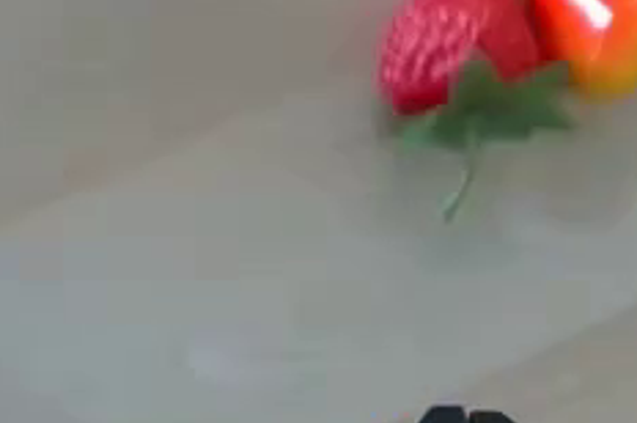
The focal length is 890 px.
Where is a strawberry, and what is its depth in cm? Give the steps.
Position in the image: (443, 31)
Edge pixels: (398, 111), (529, 31)
Span in the image = sqrt((529 - 398)^2 + (111 - 31)^2) = 153 px
Actual span: about 2.9 cm
Distance = focal length * actual span / span in the image = 890 * 2.9 / 153 = 16.9 cm
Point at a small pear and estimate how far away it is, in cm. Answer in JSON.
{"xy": [610, 6], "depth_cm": 16.9}
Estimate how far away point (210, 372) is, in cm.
21.1
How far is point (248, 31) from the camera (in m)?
0.180
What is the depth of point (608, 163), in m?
0.210
